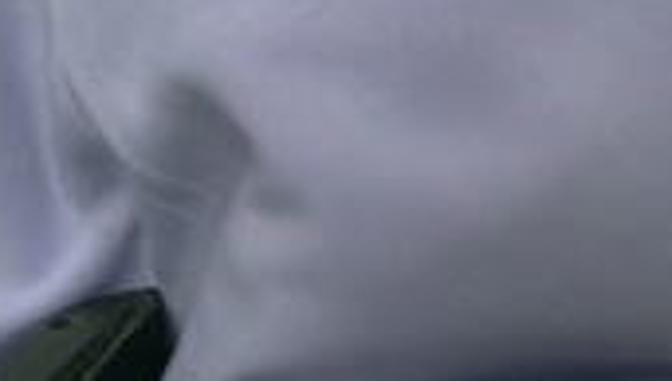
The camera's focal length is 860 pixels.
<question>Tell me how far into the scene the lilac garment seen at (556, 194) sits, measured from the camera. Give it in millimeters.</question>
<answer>73 mm.</answer>
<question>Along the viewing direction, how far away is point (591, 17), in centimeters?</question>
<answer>8 cm.</answer>
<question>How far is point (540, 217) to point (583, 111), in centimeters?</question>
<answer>1 cm.</answer>
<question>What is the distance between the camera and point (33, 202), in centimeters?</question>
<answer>11 cm.</answer>
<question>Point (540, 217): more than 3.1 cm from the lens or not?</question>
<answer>Yes.</answer>
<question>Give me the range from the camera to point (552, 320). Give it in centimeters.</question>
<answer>7 cm.</answer>
